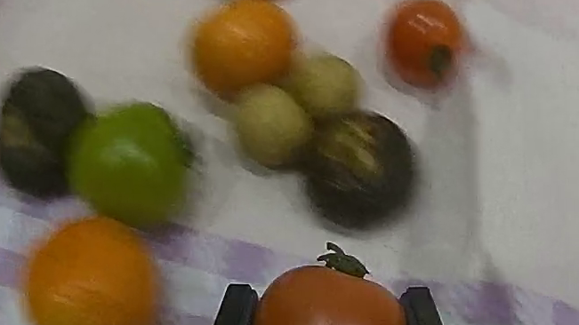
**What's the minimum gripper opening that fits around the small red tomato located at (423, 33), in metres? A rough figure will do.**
~0.03 m

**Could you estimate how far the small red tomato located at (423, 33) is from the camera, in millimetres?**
~182 mm

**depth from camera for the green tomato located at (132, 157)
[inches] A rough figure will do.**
~6 in

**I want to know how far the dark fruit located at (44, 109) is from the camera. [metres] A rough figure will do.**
~0.16 m

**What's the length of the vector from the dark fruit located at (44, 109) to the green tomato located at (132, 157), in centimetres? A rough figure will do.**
~4 cm

